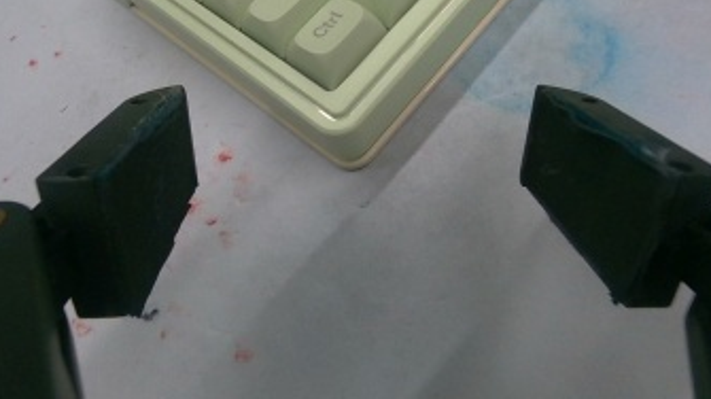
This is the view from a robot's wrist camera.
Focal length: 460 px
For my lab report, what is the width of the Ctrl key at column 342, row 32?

Looks like 2.2 cm.

